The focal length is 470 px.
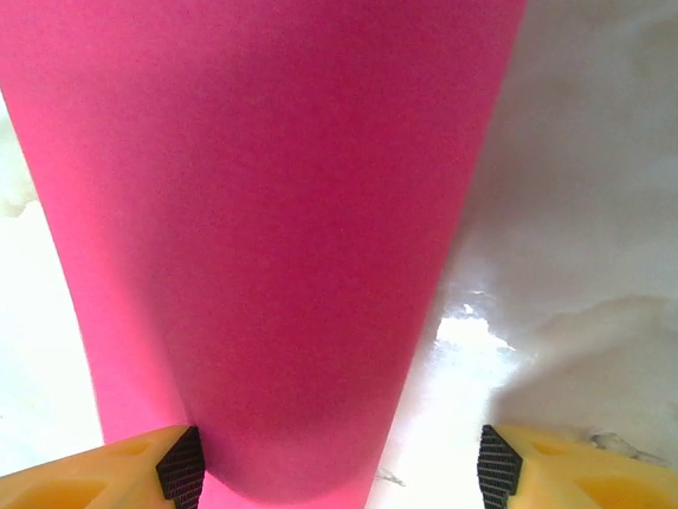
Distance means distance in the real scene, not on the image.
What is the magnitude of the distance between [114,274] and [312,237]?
52mm

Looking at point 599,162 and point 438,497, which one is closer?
point 599,162

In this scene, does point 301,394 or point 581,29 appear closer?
point 581,29

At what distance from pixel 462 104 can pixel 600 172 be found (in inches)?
0.91

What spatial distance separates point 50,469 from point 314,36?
8.0 centimetres

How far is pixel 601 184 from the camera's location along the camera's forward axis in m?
0.07

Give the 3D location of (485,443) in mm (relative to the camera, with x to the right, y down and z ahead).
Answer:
(28, 36, 88)

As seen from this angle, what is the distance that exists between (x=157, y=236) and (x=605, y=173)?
0.277 ft

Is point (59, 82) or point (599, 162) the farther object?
point (59, 82)

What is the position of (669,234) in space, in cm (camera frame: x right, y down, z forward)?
(4.9, -0.3, 6.9)

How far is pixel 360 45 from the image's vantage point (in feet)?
0.24

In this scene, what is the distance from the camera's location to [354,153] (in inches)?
3.19

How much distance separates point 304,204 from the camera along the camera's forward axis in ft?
0.28

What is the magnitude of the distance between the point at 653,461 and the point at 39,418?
0.682ft

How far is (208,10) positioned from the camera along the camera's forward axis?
0.08 meters

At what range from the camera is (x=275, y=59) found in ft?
0.26

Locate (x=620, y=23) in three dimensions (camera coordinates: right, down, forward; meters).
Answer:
(0.037, -0.031, 0.062)

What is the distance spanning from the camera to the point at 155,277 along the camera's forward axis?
0.341ft

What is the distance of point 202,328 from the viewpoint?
0.10 m

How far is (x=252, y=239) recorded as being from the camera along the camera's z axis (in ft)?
0.30

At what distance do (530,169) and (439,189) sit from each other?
1.5 centimetres
